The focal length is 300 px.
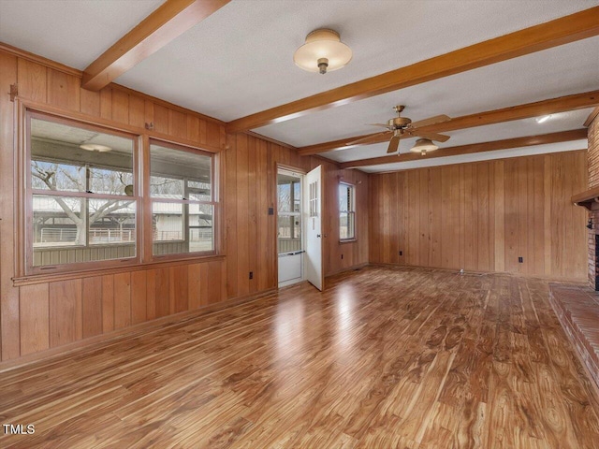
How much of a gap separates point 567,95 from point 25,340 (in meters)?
5.74

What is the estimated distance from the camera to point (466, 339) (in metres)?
2.91

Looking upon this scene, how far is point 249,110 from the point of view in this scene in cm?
370

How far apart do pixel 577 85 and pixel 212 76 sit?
11.9ft

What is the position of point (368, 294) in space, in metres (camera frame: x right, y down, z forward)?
(1.10, 1.11, 4.76)

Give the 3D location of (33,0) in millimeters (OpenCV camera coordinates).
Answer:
(-1642, -1382, 1841)

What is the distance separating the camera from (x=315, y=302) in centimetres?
429

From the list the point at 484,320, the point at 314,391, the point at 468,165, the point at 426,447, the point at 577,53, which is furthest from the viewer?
the point at 468,165

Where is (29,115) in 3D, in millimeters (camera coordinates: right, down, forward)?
(-2286, -923, 2527)

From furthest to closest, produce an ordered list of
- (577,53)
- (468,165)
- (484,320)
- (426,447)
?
(468,165)
(484,320)
(577,53)
(426,447)

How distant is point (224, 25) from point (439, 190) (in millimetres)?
6244

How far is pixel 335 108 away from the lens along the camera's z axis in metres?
3.59

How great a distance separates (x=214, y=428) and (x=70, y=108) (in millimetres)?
2915

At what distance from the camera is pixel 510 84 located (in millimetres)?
2961

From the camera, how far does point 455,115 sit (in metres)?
3.84

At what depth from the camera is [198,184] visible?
3984 mm

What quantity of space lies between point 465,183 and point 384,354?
5452mm

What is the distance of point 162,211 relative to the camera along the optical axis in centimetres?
354

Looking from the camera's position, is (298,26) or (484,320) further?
(484,320)

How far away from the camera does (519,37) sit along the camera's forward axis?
83.4 inches

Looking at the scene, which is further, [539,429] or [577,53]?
[577,53]

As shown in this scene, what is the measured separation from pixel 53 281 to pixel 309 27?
295 centimetres
